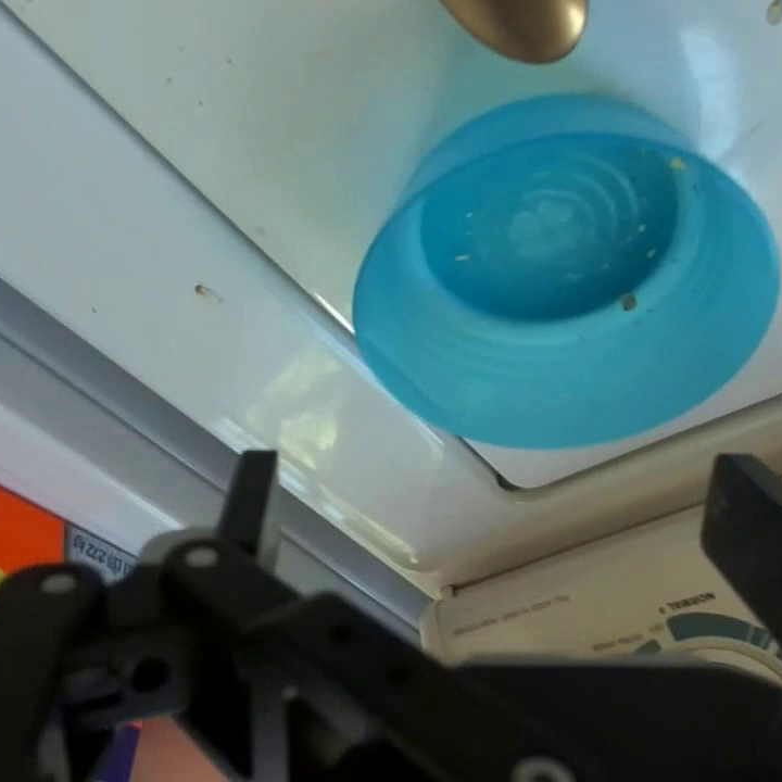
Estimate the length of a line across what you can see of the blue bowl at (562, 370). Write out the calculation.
Real size ≈ 11.9 cm
Edge pixels: (424, 186), (710, 396)
Apparent size = sqrt((710 - 424)^2 + (396 - 186)^2) = 355 px
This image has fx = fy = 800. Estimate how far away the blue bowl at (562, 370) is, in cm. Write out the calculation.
Depth = focal length * real size / apparent size = 800 * 11.9 / 355 = 26.8 cm
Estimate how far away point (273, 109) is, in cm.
24.4
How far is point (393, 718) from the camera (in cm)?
7.8
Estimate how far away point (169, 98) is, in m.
0.24
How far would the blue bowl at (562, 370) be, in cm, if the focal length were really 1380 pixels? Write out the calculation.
Depth = focal length * real size / apparent size = 1380 * 11.9 / 355 = 46.3 cm
